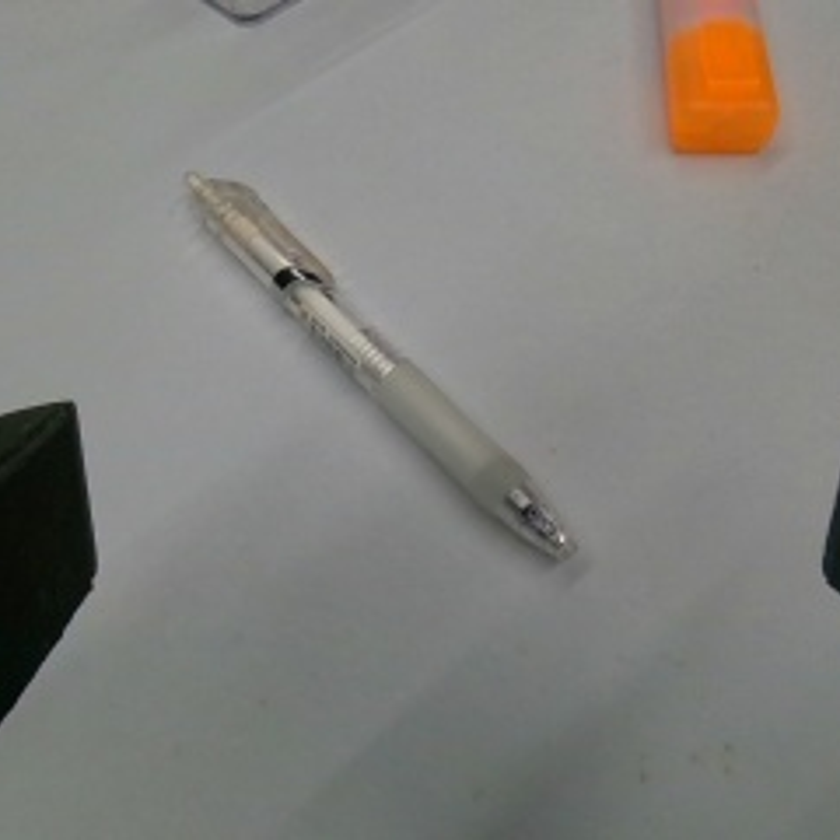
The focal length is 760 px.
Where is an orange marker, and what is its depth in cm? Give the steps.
Location: (719, 68)
Edges: (663, 77), (775, 77)
Size in the image = 775 - 663 = 112 px
Real size ≈ 2.9 cm
Distance from the camera = focal length * real size / size in the image = 760 * 2.9 / 112 = 19.7 cm
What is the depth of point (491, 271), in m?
0.20
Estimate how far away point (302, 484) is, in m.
0.17
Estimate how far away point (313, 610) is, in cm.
15.3
